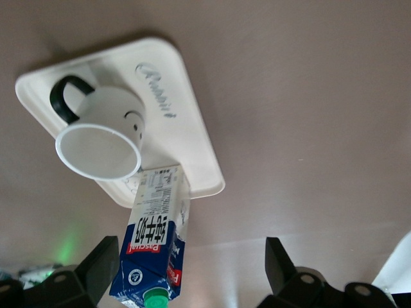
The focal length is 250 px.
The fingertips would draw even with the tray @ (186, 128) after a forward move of 22 cm.
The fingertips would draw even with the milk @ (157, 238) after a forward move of 17 cm.
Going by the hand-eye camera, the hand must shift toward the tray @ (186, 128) up.
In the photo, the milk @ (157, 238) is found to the left of the gripper.
